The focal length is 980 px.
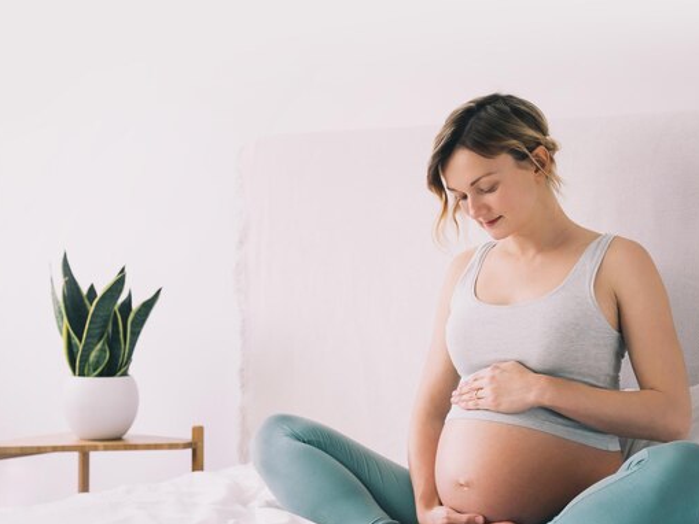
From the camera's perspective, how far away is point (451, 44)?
95.1 inches

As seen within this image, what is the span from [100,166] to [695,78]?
5.14ft

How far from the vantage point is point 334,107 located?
8.26ft

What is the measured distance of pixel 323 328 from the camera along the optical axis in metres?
2.25

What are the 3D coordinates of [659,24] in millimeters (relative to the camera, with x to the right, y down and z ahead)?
(700, -537, 2222)

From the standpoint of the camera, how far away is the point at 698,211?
190cm

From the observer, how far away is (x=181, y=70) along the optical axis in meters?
2.70

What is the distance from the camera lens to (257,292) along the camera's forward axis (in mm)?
2326

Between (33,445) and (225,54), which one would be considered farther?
(225,54)

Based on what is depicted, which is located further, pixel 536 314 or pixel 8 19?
pixel 8 19

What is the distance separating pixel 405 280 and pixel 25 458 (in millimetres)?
1301

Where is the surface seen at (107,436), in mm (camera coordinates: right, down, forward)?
(-558, 404, 2239)

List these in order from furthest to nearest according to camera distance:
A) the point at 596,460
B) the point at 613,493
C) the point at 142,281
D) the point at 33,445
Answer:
1. the point at 142,281
2. the point at 33,445
3. the point at 596,460
4. the point at 613,493

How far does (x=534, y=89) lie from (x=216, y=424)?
1175mm

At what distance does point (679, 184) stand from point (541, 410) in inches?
29.5

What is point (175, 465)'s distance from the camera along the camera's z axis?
2597 millimetres

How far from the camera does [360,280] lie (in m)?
2.23

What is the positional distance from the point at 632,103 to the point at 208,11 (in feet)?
3.89

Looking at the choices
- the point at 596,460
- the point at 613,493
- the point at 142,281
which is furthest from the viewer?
the point at 142,281

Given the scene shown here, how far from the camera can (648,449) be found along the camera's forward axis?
45.8 inches

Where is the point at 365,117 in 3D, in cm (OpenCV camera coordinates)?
(4, -36, 247)

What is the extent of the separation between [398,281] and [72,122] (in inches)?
45.6

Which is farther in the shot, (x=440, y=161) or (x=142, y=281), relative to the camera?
(x=142, y=281)
